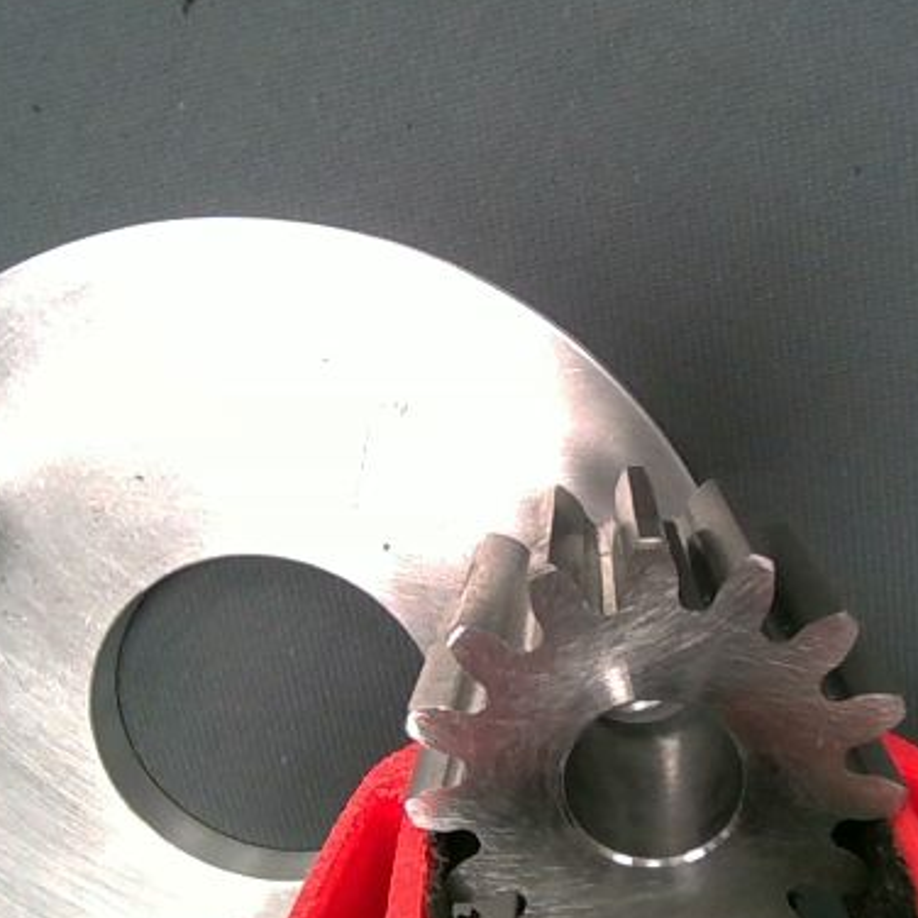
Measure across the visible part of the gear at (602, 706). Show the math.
Physical size ≈ 3.8 cm
Endpoints: (470, 579), (793, 890)
Size in pixels = √((793 - 470)² + (890 - 579)²) = 448 px
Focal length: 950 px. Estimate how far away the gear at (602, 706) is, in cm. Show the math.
Depth = focal length × physical size / size in pixels = 950 × 3.8 / 448 = 8.1 cm
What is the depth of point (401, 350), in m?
0.12
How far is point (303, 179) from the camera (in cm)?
12.0
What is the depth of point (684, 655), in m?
0.07
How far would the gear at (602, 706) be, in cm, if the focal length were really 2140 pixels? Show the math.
Depth = focal length × physical size / size in pixels = 2140 × 3.8 / 448 = 18.2 cm
